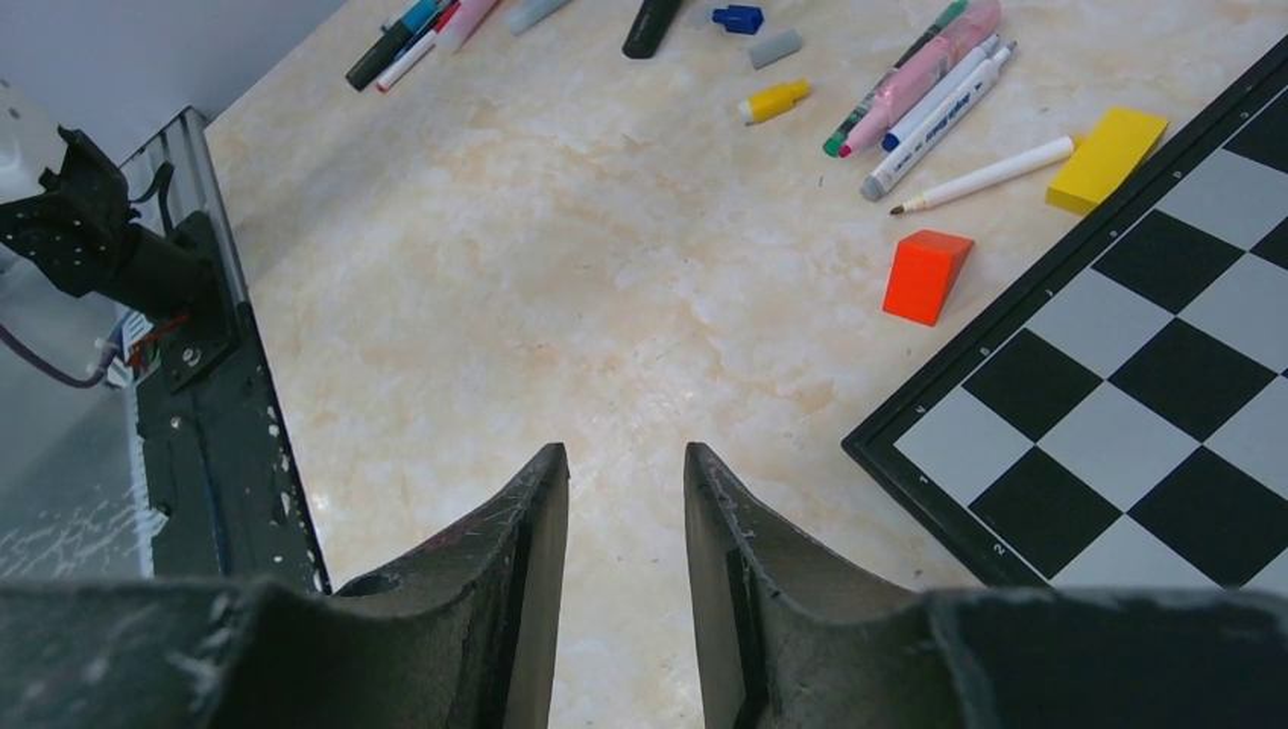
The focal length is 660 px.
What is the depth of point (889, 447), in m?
0.267
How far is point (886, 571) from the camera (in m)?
0.267
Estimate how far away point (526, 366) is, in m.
0.387
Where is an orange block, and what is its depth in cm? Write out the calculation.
Location: (931, 251)
Edges: (893, 263), (953, 284)
Size in the image = √((953 − 893)² + (284 − 263)²) = 64 px
Physical size ≈ 2.7 cm
Depth = focal length × physical size ÷ size in the image = 660 × 2.7 ÷ 64 = 27.8 cm
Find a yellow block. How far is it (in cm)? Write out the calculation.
Location: (1120, 143)
Edges: (1065, 208), (1145, 113)
Size in the image = √((1145 − 1065)² + (208 − 113)²) = 124 px
Physical size ≈ 5.4 cm
Depth = focal length × physical size ÷ size in the image = 660 × 5.4 ÷ 124 = 28.7 cm
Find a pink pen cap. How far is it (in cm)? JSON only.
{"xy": [927, 67], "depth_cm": 33.6}
